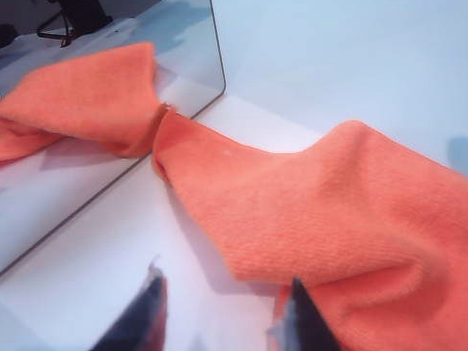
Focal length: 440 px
Looking down the gripper's axis, how far ahead of the tips is the cloth seen at [376, 226], in cm? Round it. Reply in plain English. The approach depth from the fingertips to the cloth seen at [376, 226] is about 12 centimeters.
Identify whether the cloth seen at [376, 226] is left or right of the gripper in the image. Reply in plain English. Measured against the claw, the cloth seen at [376, 226] lies right.
